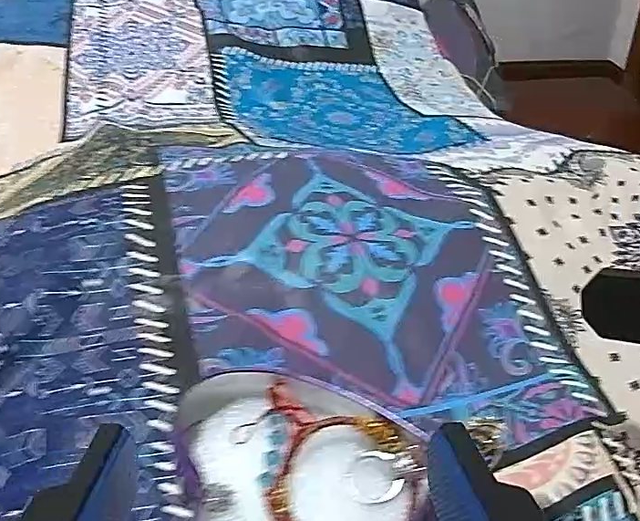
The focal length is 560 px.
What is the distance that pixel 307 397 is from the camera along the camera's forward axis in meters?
0.217

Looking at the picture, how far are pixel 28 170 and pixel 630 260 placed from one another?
49.6 cm

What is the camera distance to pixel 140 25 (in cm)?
64.0

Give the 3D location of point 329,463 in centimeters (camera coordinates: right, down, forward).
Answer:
(0.4, 7.4, 19.7)

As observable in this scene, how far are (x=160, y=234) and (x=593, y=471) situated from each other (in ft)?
0.817

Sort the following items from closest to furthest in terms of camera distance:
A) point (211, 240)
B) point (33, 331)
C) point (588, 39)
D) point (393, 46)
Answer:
point (33, 331) → point (211, 240) → point (393, 46) → point (588, 39)

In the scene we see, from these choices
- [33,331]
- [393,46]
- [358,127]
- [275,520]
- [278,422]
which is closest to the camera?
[275,520]

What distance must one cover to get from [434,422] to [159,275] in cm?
15.5

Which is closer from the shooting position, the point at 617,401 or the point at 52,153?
the point at 617,401

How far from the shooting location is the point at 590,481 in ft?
0.712

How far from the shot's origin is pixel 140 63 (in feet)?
1.973

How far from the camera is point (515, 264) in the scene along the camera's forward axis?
1.054 ft

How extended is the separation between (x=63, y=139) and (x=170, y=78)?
0.147 meters

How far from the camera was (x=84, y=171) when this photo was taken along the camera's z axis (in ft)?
1.258

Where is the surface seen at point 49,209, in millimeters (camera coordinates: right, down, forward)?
(-160, -32, 307)

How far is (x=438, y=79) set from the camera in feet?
2.404

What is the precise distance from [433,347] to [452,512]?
0.608ft

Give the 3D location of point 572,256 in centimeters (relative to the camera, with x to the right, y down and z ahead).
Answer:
(16.1, -0.4, 33.2)

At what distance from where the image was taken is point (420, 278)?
0.297 m

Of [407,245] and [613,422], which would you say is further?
[407,245]

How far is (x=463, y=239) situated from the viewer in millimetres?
321

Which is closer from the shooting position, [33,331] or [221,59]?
[33,331]

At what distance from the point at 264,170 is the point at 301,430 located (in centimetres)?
18.2
